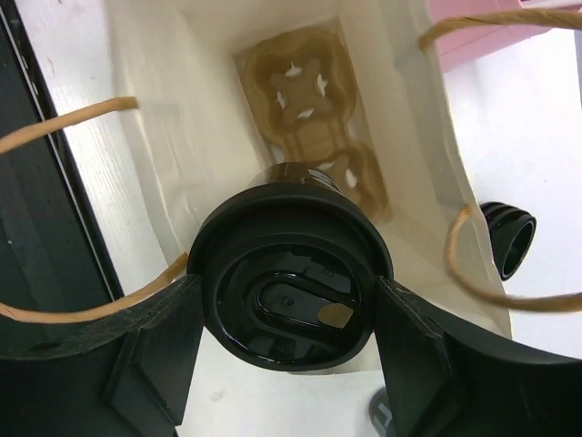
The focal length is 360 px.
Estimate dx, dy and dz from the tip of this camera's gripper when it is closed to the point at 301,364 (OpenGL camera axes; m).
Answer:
(0.008, -0.043, -0.001)

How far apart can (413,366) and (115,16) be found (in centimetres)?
40.9

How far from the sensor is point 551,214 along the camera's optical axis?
0.55 m

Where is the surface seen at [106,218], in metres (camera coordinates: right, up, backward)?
(-0.190, -0.001, -0.371)

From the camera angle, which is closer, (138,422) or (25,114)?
(138,422)

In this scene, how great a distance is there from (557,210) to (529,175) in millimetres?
84

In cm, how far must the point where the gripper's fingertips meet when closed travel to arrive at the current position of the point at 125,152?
29.1

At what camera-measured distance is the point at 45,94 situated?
344 mm

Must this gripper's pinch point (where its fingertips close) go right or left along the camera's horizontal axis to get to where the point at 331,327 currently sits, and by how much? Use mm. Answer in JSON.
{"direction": "right", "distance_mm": 20}

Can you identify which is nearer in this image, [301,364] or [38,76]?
[301,364]

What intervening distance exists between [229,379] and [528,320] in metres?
0.47

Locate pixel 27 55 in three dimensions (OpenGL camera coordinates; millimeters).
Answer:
(-248, 153, -336)

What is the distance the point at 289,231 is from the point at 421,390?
0.06m

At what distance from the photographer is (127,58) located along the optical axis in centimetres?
35.9

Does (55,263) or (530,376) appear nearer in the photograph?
(530,376)

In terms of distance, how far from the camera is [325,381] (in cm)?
46.6

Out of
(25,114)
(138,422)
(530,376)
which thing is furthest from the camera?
(25,114)

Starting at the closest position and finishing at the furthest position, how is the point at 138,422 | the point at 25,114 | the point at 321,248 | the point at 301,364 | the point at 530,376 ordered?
1. the point at 530,376
2. the point at 138,422
3. the point at 321,248
4. the point at 301,364
5. the point at 25,114

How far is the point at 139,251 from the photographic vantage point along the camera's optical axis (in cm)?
38.4

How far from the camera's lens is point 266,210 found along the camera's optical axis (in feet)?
0.43

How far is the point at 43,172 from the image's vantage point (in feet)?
1.15

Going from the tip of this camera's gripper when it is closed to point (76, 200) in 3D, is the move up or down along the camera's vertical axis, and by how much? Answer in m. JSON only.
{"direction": "up", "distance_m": 0.036}

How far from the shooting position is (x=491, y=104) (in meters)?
0.50

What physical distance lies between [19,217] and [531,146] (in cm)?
65.6

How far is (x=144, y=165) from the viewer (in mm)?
374

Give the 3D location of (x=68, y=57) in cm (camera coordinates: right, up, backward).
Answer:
(-21.6, 15.6, -34.6)

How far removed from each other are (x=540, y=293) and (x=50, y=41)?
72.5 cm
